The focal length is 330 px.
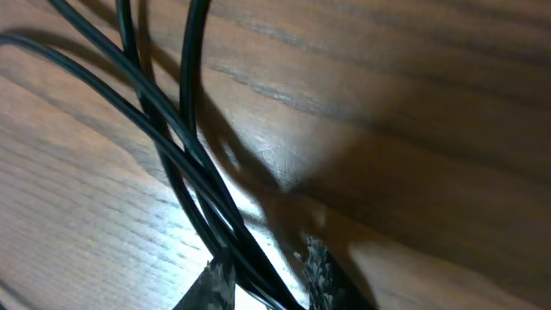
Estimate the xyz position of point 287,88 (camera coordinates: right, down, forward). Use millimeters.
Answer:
(4, -20, 101)

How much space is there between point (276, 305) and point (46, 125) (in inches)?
4.49

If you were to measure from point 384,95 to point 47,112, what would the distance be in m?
0.127

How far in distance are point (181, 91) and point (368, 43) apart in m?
0.060

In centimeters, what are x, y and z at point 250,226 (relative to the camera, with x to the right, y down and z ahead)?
(-0.9, 2.5, 11.4)

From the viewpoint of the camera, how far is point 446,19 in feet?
0.286

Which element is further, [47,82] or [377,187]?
[47,82]

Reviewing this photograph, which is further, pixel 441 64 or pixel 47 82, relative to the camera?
pixel 47 82

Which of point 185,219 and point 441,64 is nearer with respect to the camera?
point 441,64

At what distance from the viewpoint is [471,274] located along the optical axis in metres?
0.099

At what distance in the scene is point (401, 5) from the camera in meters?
0.089

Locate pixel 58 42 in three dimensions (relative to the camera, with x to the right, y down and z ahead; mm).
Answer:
(-81, -42, 118)

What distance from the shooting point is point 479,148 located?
0.091 metres

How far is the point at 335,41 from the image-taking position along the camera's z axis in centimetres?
9.5

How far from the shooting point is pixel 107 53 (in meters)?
0.109

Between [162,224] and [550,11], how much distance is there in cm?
13.3

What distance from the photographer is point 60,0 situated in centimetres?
11.1

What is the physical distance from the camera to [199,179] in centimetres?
10.6

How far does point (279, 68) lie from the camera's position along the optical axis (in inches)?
3.95

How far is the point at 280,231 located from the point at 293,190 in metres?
0.016
